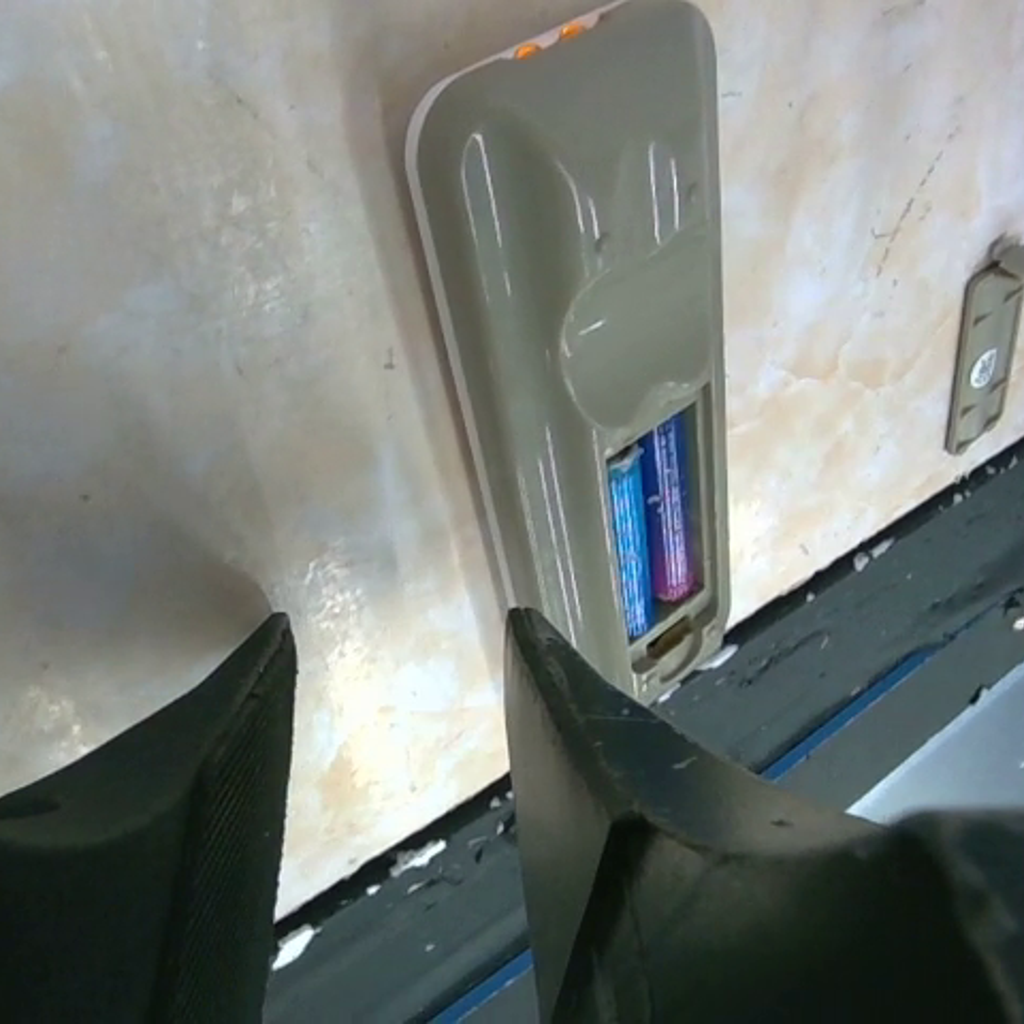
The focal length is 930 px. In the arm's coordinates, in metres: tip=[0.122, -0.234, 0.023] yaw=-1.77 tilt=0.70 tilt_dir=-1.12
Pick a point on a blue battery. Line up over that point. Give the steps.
Blue battery: at (626, 468)
Where the gripper would land: (361, 594)
Gap right in the picture ≈ 0.038 m
Gap up in the picture ≈ 0.022 m
Picture right, in the arm's axes = (cos(yaw), sin(yaw)) = (cos(-1.77), sin(-1.77)) = (-0.198, -0.980)
Picture up, in the arm's axes = (-sin(yaw), cos(yaw)) = (0.980, -0.198)
Move = gap right · picture right + gap up · picture up = 0.038 · (-0.198, -0.980) + 0.022 · (0.980, -0.198) = (0.014, -0.042) m
New position = tip + move = (0.122, -0.234) + (0.014, -0.042) = (0.136, -0.276) m
Distance to move = √(0.014² + (-0.042)²) = 0.044 m
Lined up before the move (within 0.02 m)? 0.044 ≥ 0.02, so no
